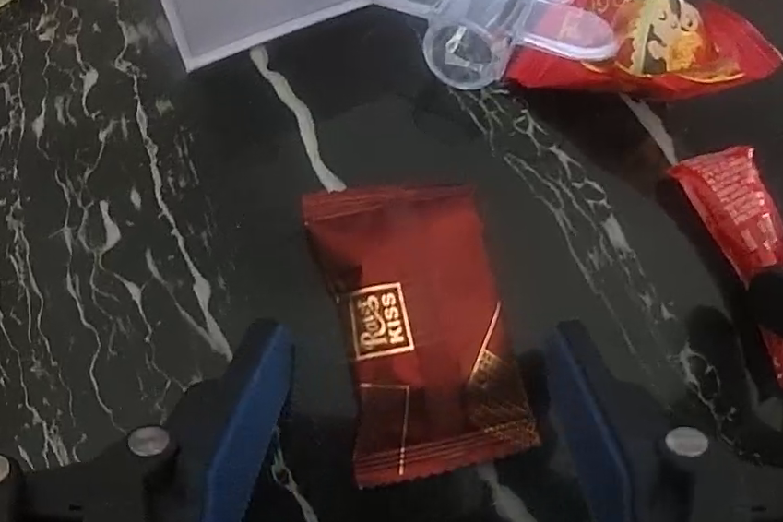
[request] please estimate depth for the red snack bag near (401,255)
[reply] around 132 mm
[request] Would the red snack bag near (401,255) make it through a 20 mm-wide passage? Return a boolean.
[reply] false
